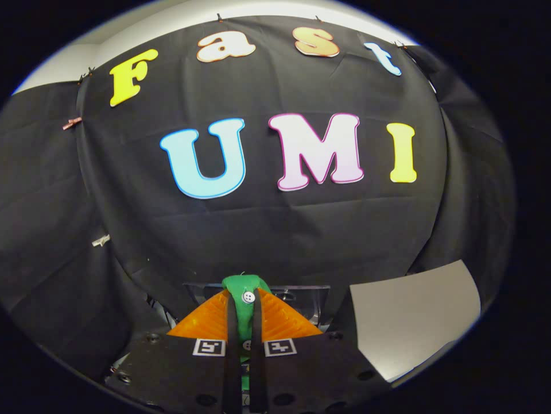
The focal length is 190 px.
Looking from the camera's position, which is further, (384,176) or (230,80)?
(384,176)

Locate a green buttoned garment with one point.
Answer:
(245, 287)

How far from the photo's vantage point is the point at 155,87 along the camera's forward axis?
48.0 cm

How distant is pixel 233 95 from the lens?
54.3 cm

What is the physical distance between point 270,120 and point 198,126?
25.7 centimetres

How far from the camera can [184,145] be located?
59.3cm

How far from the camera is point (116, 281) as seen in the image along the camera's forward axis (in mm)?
680

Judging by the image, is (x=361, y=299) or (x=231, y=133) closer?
(x=361, y=299)

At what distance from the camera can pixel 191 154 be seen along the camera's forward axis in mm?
610

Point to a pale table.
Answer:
(414, 322)

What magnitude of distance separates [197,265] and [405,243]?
1107 millimetres

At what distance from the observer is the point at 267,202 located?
0.704m

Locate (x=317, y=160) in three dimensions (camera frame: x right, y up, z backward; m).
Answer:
(0.157, 0.194, -0.656)

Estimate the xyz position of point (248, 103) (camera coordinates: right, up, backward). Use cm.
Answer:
(-7.9, 41.5, -56.1)

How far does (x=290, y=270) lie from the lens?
33.07 inches

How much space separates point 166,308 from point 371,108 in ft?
5.570

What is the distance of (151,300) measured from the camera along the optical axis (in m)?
0.917

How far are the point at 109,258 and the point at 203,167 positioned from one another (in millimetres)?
776

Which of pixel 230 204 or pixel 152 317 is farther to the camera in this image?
pixel 152 317
